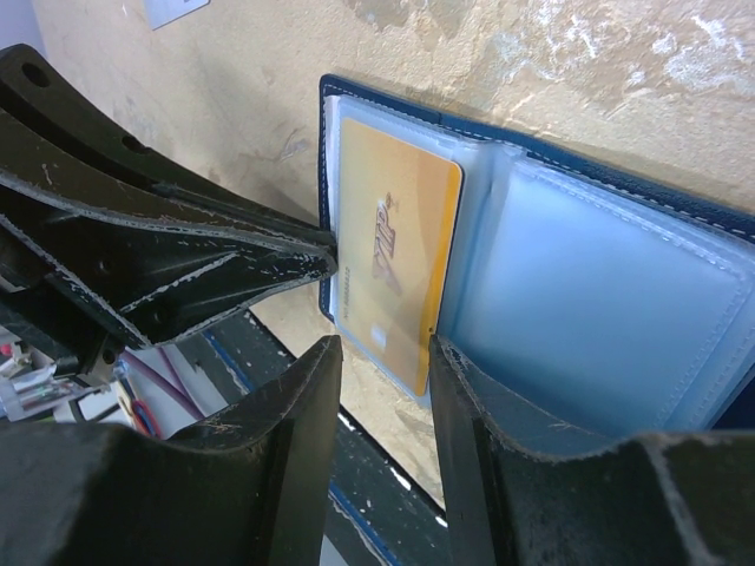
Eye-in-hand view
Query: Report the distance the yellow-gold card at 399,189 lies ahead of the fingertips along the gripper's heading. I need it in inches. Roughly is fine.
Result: Approximately 1 inch.
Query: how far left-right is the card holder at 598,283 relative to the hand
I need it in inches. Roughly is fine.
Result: About 2 inches to the right, I think.
